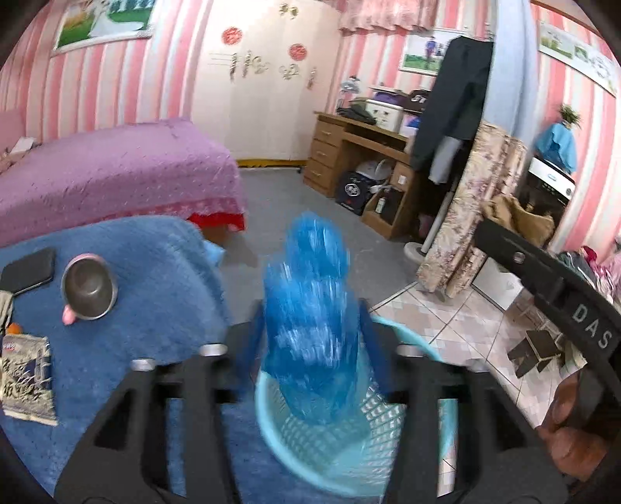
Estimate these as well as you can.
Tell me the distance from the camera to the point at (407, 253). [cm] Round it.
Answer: Approximately 154 cm.
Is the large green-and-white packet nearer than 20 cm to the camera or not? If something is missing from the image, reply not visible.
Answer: not visible
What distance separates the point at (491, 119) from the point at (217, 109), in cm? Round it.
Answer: They're about 217 cm apart.
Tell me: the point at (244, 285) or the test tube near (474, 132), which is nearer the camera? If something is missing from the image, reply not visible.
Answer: not visible
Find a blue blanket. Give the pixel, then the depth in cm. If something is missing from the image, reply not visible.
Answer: (155, 294), 26 cm
